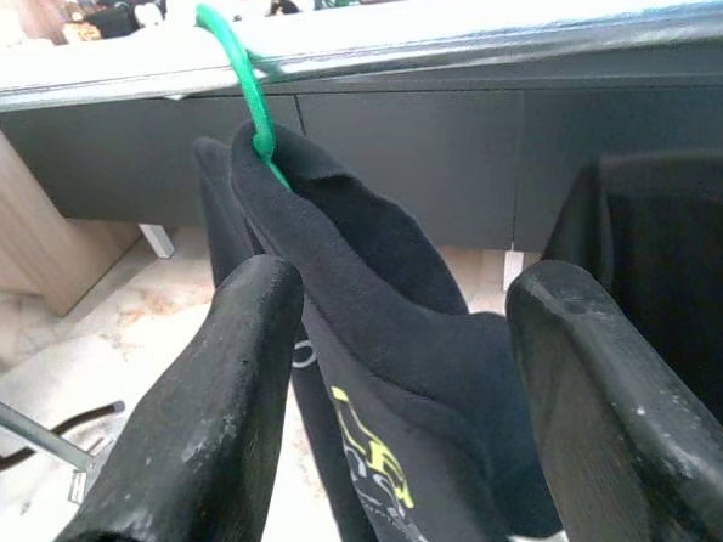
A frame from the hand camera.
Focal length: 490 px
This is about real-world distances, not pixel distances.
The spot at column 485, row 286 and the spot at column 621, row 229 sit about 833 mm from each other.
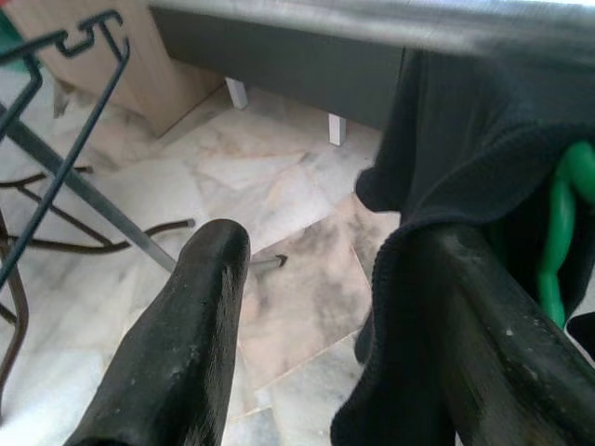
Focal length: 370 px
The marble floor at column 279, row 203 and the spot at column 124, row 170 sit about 483 mm from each other.
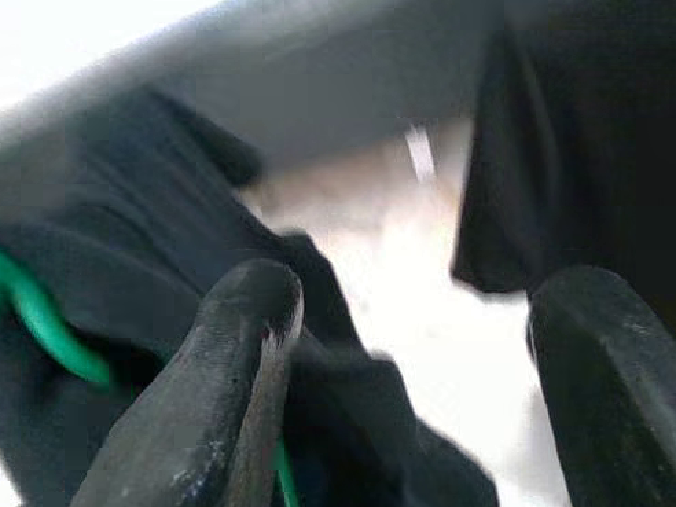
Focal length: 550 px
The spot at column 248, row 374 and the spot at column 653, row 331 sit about 52 mm from each other.
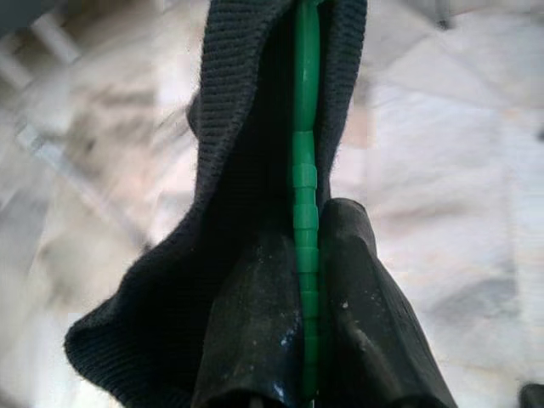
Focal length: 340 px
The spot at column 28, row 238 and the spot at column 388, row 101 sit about 1034 mm from each other.
